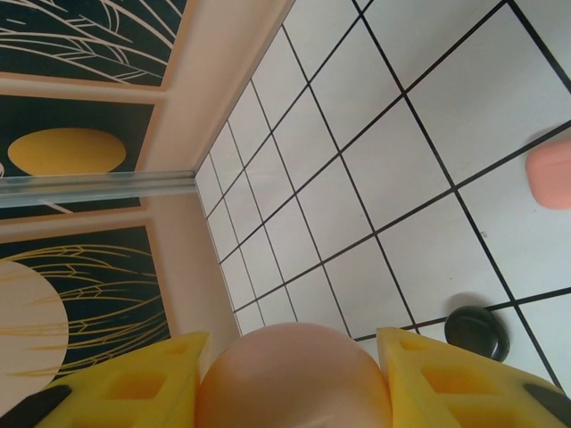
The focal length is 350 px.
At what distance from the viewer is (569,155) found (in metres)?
0.21

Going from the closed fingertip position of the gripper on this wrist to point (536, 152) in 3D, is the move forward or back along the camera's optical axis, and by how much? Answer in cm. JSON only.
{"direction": "forward", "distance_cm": 13.7}

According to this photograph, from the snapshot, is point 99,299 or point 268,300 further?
point 99,299

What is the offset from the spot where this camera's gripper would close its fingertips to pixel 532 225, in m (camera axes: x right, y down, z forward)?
(0.177, -0.029, 0.159)

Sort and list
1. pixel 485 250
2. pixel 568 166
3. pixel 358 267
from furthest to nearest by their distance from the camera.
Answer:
pixel 358 267 > pixel 485 250 > pixel 568 166

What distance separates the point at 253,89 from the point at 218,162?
179 mm

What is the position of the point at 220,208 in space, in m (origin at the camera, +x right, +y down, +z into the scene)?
(-0.124, -0.018, 0.678)

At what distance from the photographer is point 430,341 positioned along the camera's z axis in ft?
0.26

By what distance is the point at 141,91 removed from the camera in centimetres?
53.7

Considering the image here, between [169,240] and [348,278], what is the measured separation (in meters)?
0.47

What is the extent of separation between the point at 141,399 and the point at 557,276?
282mm

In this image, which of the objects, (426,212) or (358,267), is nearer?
(426,212)

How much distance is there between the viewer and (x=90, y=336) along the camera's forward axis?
0.61 meters

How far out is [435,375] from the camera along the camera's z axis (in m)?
0.07

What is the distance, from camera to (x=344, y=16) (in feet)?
1.22

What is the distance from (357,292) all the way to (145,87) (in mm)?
428

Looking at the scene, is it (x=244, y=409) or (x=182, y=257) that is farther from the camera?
(x=182, y=257)

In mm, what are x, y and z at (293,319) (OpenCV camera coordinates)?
(12, 151, 522)

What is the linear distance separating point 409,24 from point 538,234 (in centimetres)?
20.6

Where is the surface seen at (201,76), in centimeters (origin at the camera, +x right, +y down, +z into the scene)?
(-13.1, -22.1, 54.8)

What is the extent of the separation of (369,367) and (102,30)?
1.623 feet

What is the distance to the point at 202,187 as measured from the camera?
0.74m

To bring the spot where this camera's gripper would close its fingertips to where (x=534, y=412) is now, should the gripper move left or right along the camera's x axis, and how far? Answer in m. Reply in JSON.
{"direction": "right", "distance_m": 0.038}

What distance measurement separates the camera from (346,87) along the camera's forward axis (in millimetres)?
382

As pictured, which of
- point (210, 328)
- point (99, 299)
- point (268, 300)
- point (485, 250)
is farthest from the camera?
point (210, 328)

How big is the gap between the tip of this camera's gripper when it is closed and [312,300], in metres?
0.39

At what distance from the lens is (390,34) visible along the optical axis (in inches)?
12.96
